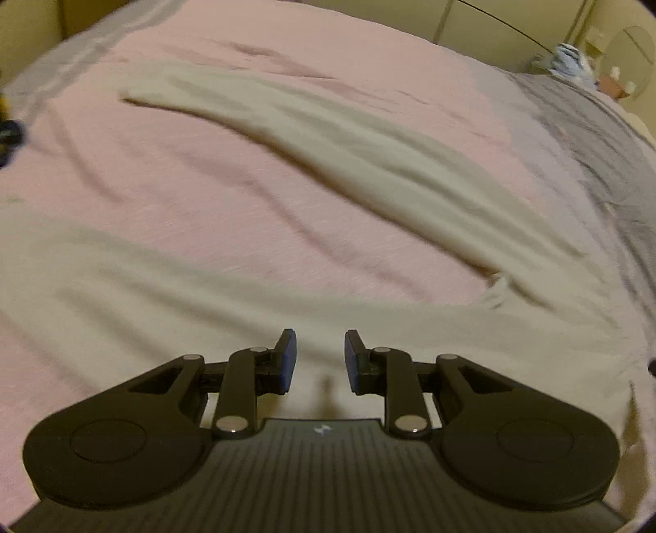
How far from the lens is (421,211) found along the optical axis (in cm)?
29.1

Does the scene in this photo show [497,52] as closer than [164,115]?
No

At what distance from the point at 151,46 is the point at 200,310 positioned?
582 mm

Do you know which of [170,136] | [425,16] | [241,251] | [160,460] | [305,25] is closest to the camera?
[160,460]

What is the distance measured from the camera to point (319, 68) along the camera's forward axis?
433 mm

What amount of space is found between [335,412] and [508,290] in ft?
0.688

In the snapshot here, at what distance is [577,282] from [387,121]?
1.114 ft

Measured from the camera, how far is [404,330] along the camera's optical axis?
0.713 feet

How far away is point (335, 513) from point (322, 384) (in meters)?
0.145

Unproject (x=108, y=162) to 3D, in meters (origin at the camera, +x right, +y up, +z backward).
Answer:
(-0.243, 0.111, -0.256)

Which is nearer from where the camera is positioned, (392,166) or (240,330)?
(240,330)

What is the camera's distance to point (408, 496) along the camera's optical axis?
0.040m

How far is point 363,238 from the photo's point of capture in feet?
0.879

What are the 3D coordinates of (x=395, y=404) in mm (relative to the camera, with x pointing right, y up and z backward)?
(16, -35, -69)

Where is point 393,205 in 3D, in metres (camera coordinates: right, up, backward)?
(0.061, 0.055, -0.285)

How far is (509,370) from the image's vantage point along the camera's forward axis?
0.208 m

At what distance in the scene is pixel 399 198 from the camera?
0.293 m

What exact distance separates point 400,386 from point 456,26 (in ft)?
6.708

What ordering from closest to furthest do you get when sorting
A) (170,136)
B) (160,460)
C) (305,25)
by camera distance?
(160,460)
(170,136)
(305,25)

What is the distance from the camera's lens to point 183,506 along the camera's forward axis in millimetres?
35

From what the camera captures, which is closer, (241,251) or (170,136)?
(241,251)

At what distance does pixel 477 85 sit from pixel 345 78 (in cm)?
40.8

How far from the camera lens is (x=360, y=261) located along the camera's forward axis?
9.99 inches
